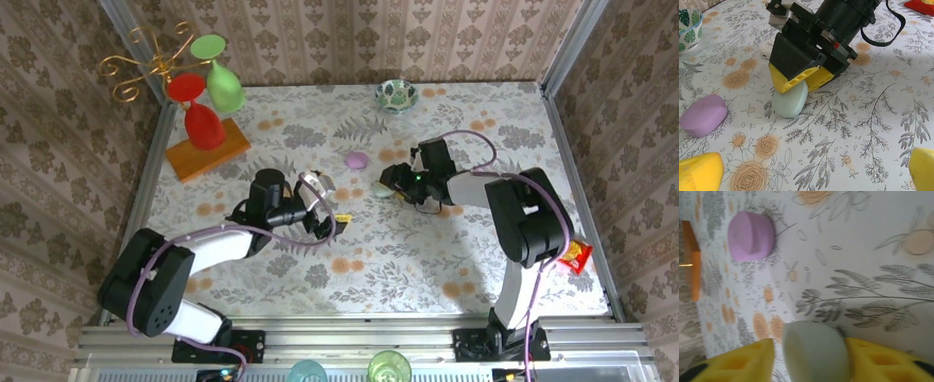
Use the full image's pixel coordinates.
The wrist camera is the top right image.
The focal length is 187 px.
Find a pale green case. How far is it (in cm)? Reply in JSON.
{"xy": [789, 105], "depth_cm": 24.5}
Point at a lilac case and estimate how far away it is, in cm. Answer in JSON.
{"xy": [703, 115], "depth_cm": 23.4}
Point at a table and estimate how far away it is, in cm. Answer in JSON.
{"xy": [887, 120], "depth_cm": 24.8}
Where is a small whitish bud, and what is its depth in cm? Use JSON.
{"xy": [766, 48], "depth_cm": 34.3}
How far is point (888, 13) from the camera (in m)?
0.457
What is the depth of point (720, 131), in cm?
24.7
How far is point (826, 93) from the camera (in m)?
0.287
